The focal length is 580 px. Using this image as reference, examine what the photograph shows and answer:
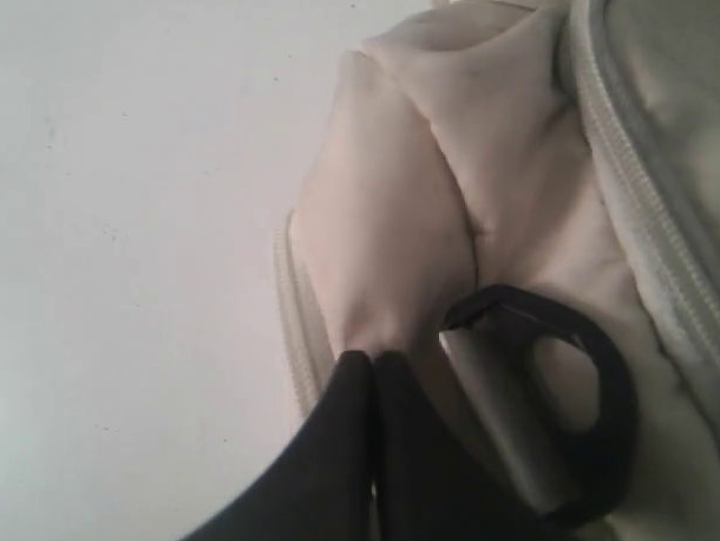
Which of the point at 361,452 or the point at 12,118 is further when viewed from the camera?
the point at 12,118

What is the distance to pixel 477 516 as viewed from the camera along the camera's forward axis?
0.066 meters

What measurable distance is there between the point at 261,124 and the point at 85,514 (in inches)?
9.60

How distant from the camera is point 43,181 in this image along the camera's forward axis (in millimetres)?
386

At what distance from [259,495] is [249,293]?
271 mm

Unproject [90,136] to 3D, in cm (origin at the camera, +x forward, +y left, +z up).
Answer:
(38.3, 17.7, 8.8)

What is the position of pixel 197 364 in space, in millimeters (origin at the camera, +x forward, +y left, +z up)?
(337, 93, -53)

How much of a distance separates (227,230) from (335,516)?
29.6cm

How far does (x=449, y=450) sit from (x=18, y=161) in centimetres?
40.7

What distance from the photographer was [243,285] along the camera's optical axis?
33.9 cm

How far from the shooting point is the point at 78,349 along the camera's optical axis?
357mm

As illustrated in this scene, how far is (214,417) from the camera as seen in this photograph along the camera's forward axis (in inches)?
12.98

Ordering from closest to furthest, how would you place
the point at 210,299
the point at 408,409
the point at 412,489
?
the point at 412,489, the point at 408,409, the point at 210,299

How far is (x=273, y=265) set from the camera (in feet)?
1.105

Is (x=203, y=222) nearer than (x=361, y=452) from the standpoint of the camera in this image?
No

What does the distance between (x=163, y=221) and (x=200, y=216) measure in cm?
2.5

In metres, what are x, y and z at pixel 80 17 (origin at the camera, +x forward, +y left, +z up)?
(0.403, 0.195, 0.177)

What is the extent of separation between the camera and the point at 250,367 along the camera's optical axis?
329 mm

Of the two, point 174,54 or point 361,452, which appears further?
point 174,54

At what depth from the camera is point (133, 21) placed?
1.284 feet

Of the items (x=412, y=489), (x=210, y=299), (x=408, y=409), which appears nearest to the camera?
(x=412, y=489)

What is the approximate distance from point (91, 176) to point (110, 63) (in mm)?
80

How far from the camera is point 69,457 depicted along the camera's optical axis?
345 mm
